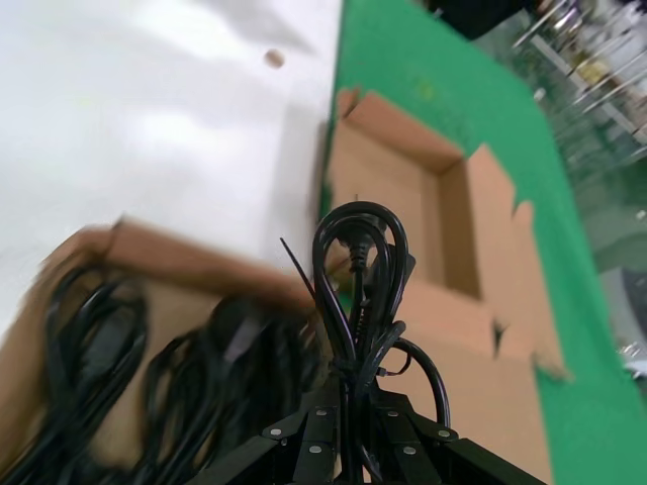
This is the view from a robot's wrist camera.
Relative to the camera, the spot at 479,370 sits at a depth of thirty-nine centimetres.
Relative to the camera, the spot at 501,275 sits at a depth of fifty-one centimetres.
Relative to the camera, the empty box at 404,192 sits at a depth of fifty-three centimetres.
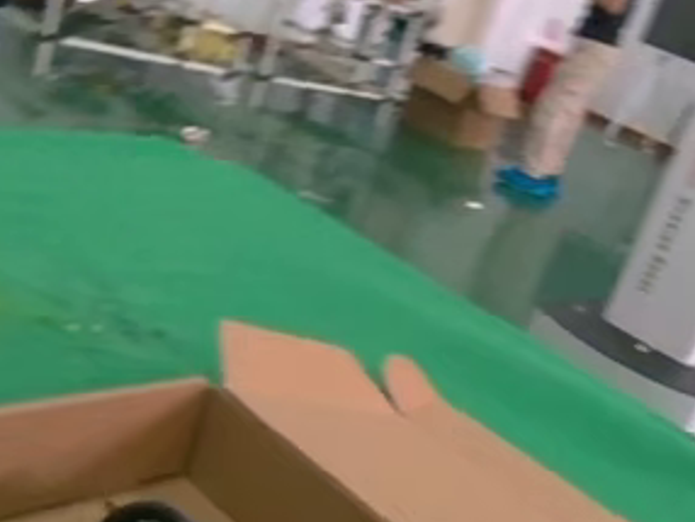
Relative to the camera, the spot at 287,416 sits at a depth of forty-seven centimetres.
Relative to the camera, the spot at 49,394 sits at a depth of fifty-two centimetres.
Relative to the camera, the spot at 523,117 sits at a depth of six hundred fifty-two centimetres.
